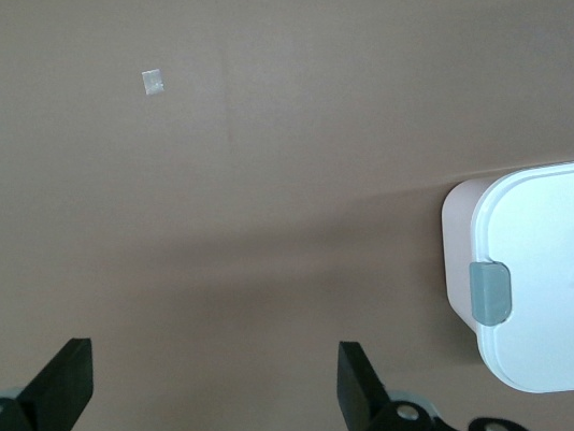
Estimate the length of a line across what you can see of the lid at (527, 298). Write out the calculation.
Physical size ≈ 23.2 cm
Opposite edges: (527, 170), (527, 390)
Apparent size = 390 - 170 = 220 px
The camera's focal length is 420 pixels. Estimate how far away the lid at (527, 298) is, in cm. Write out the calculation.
Distance from the camera = focal length × physical size / apparent size = 420 × 23.2 / 220 = 44.3 cm
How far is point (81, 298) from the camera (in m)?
0.579
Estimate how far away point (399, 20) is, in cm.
52.6
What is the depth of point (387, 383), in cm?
58.9
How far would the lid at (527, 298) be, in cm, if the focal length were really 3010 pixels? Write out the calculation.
Distance from the camera = focal length × physical size / apparent size = 3010 × 23.2 / 220 = 317.4 cm
